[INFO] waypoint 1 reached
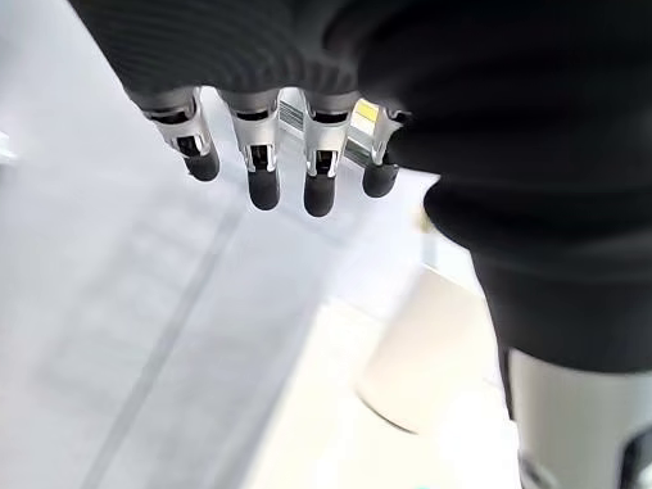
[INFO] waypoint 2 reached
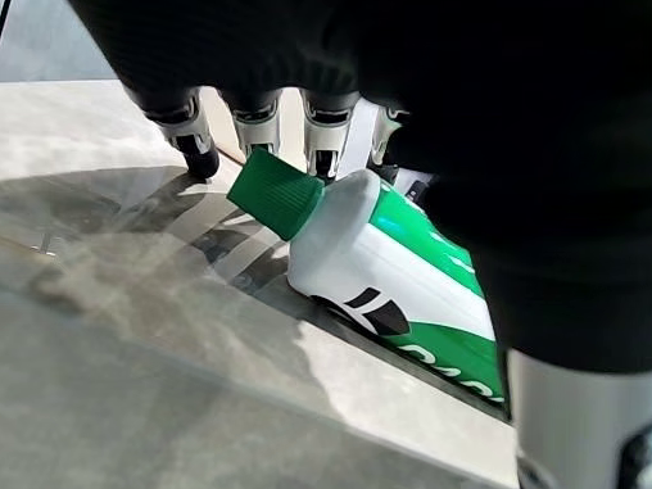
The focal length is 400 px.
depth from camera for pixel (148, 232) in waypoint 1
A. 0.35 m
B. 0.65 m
B
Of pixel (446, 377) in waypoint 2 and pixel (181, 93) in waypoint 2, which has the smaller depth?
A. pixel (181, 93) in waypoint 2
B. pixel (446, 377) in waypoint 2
A
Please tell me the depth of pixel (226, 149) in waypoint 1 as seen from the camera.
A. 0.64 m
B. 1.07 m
A
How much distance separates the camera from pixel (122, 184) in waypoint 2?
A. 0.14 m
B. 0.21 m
A
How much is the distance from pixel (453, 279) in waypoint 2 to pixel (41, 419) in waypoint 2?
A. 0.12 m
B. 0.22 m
A
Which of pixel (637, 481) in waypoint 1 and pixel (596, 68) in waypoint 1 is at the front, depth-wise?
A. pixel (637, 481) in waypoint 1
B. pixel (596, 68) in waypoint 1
B
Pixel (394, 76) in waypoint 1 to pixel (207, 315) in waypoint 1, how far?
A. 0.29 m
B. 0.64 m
B
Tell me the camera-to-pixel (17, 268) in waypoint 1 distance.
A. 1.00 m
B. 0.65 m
B
